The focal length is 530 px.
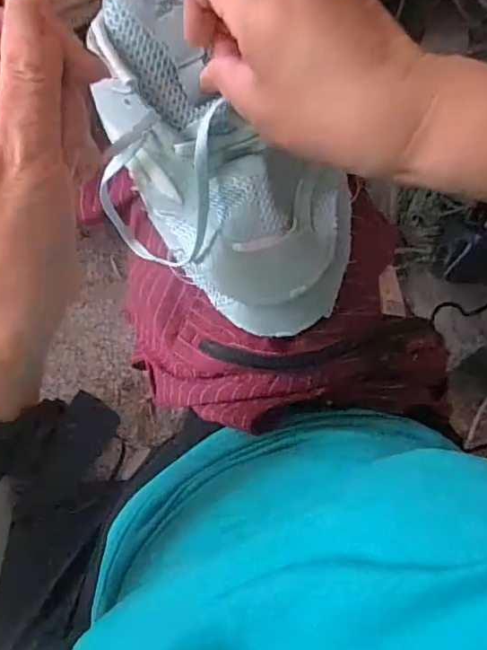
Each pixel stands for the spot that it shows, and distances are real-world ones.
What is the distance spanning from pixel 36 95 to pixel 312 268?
0.185 meters

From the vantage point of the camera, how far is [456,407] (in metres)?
0.872

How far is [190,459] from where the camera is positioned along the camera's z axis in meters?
0.365

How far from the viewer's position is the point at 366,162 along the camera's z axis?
252 mm

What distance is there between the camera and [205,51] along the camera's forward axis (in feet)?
1.017

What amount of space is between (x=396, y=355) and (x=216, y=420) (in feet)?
0.447

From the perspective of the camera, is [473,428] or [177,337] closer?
[177,337]

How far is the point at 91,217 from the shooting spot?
1.389ft

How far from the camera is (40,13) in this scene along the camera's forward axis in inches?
8.21

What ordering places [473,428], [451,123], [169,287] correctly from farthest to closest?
1. [473,428]
2. [169,287]
3. [451,123]

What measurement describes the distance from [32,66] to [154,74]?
11.2 centimetres

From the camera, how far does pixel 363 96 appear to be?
9.36 inches

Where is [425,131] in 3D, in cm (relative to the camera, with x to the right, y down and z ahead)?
(7.6, -7.9, 24.1)

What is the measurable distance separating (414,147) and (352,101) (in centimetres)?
3.3

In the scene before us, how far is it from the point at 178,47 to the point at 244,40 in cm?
7.3

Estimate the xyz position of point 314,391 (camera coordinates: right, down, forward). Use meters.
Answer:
(0.047, 0.048, 0.364)

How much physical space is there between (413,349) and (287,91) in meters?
0.218

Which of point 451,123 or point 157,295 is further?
point 157,295

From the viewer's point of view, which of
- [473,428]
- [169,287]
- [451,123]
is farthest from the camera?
[473,428]

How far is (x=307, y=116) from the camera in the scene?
0.248 meters

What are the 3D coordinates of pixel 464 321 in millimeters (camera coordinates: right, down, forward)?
(310, 2, 784)

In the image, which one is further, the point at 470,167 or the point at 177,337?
the point at 177,337

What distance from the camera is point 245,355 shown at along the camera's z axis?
1.215 ft
